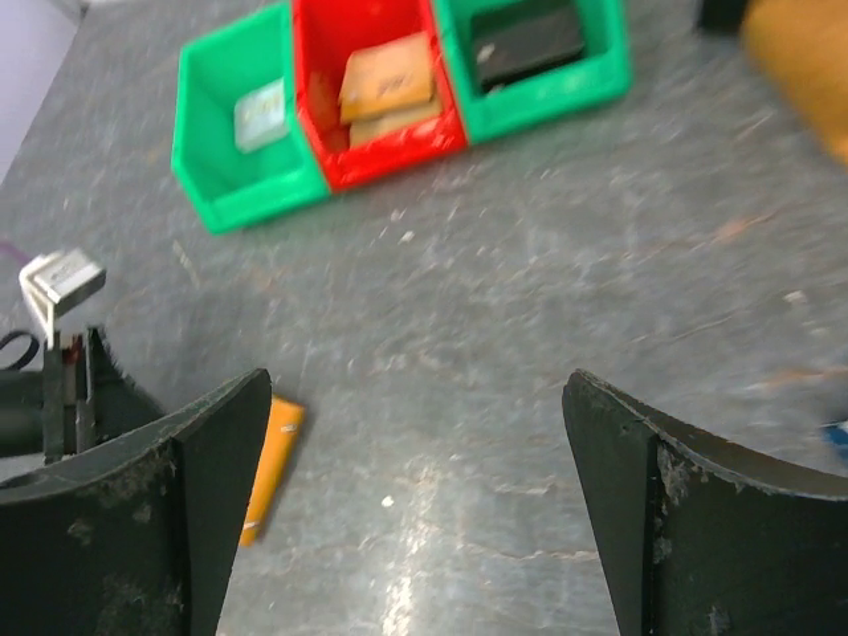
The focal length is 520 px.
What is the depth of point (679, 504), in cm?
8.5
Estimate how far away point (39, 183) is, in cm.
63.4
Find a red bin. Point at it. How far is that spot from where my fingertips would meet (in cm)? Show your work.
Where the fingertips would meet: pixel (414, 381), depth ≈ 14.9 cm
Red bin: pixel (331, 27), depth ≈ 46.6 cm
Ahead = object depth - fingertip depth = 46.6 - 14.9 = 31.7 cm
Right of the fingertips ≈ -7.9 cm
Down from the fingertips ≈ -28.2 cm
Straight-line distance = sqrt(ahead^2 + right^2 + down^2) = sqrt(31.7^2 + (-7.9)^2 + (-28.2)^2) = 43.2 cm
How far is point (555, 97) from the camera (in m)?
0.373
